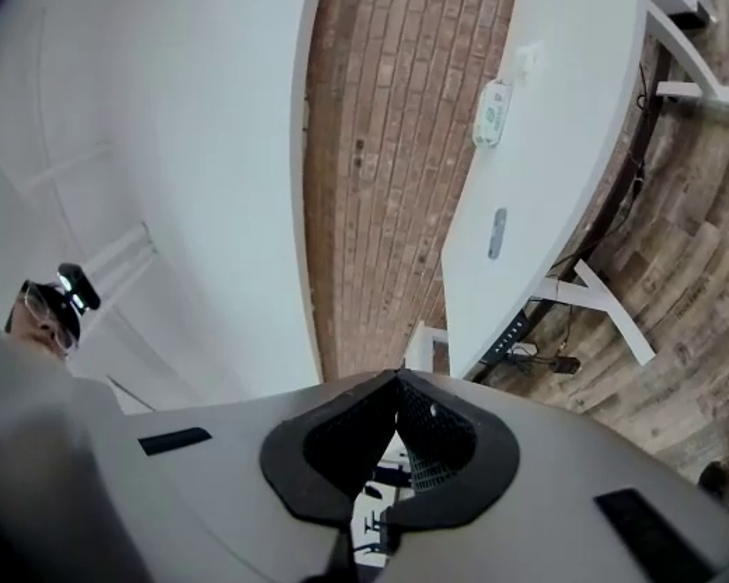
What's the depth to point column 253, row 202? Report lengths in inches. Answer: Around 32.5 inches.
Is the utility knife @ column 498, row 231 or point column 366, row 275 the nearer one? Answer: The utility knife @ column 498, row 231, I think.
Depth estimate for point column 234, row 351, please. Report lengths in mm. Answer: 2053 millimetres from the camera.
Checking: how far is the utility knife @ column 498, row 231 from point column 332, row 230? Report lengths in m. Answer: Just about 0.777 metres.
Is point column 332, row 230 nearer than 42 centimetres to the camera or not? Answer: no
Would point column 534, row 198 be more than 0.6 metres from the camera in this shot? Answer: no
